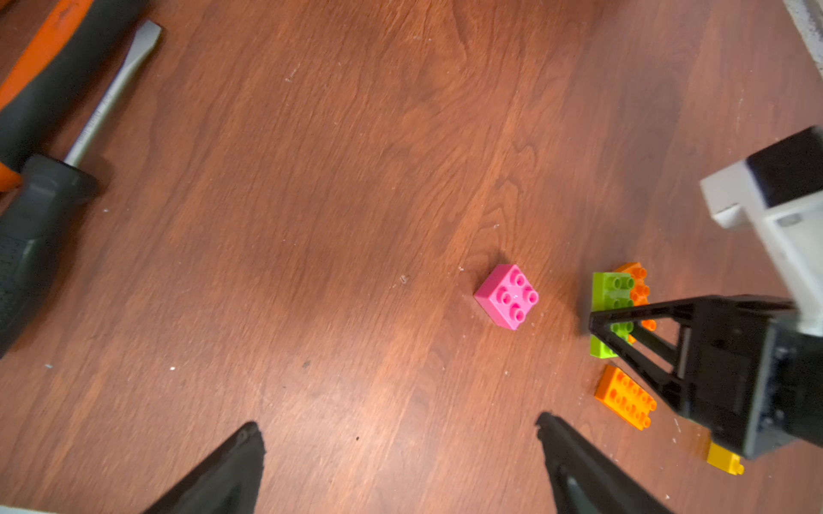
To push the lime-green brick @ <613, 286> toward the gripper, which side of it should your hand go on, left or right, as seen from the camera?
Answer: right
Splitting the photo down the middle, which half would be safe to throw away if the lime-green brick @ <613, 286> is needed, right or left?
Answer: left
